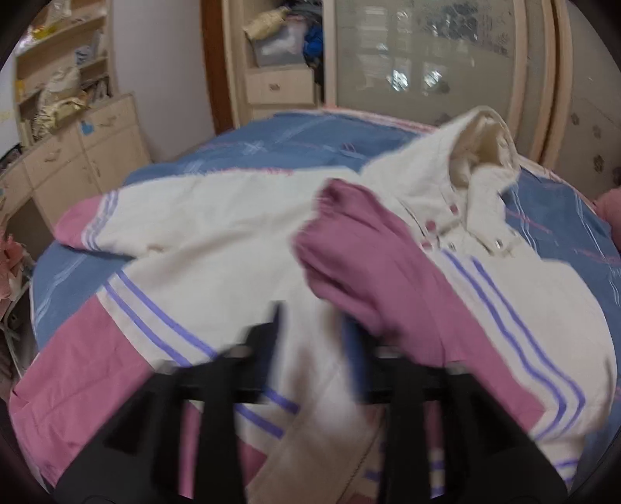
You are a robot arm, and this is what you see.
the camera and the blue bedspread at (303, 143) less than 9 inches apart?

No.

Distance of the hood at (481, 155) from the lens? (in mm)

Approximately 392 millimeters.

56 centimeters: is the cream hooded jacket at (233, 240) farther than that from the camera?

No.

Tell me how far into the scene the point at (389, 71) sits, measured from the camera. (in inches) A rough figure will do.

Approximately 29 inches.

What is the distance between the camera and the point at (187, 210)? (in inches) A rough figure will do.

Approximately 11 inches.

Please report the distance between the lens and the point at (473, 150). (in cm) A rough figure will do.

Approximately 39 centimeters.

